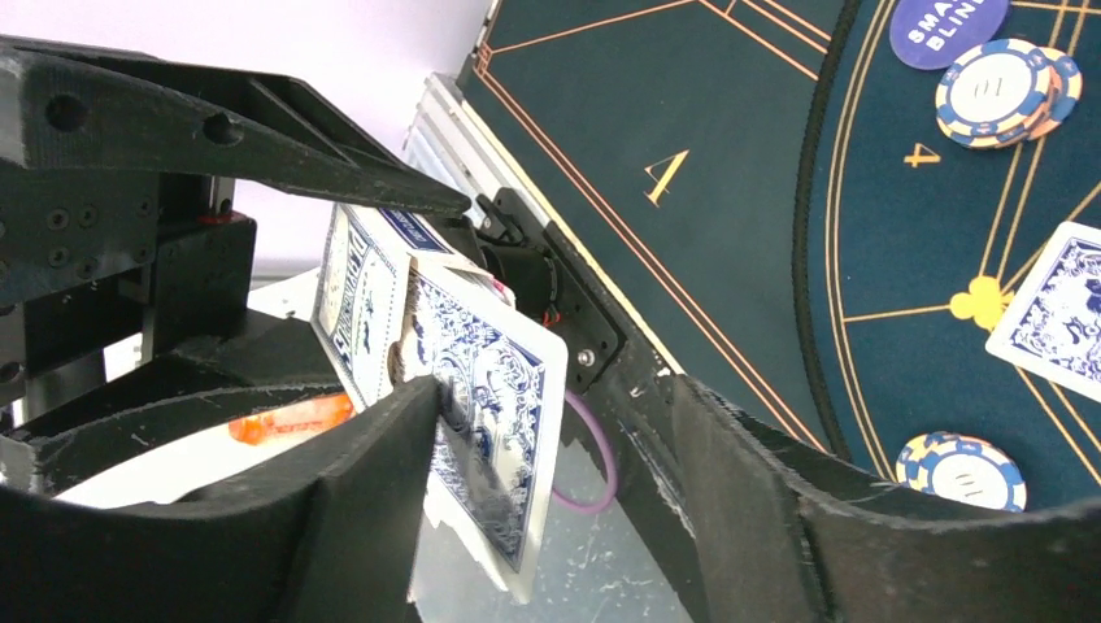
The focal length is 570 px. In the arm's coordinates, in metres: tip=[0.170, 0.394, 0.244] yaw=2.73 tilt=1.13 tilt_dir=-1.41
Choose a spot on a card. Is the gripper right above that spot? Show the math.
Card: at (1045, 334)
Spot straight below the gripper: (553, 418)
Error right in the image ≈ 0.072 m
Error up in the image ≈ 0.025 m
Image right, in the arm's axes = (cos(yaw), sin(yaw)) = (cos(2.73), sin(2.73)) = (-0.916, 0.400)
Image up, in the arm's axes = (-sin(yaw), cos(yaw)) = (-0.400, -0.916)
Move = error right × image right + error up × image up = 0.072 × (-0.916, 0.400) + 0.025 × (-0.400, -0.916) = (-0.076, 0.006) m
Target = tip + move = (0.170, 0.394) + (-0.076, 0.006) = (0.094, 0.400) m
Length of the move = √((-0.076)² + 0.006²) = 0.076 m
Lined up (within 0.02 m)? 0.076 ≥ 0.02, so no
